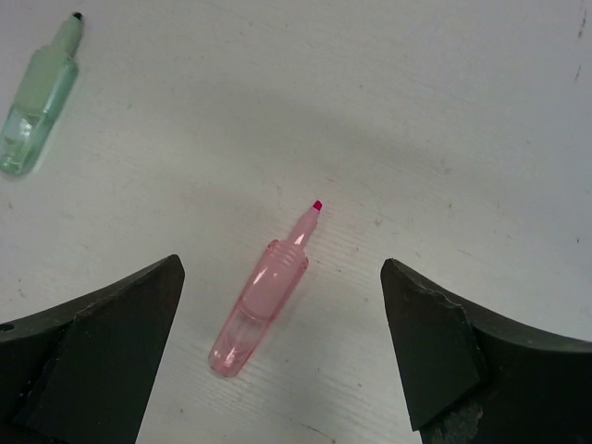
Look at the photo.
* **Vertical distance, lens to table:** 22 cm
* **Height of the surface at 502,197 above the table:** 0 cm
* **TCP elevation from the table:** 7 cm
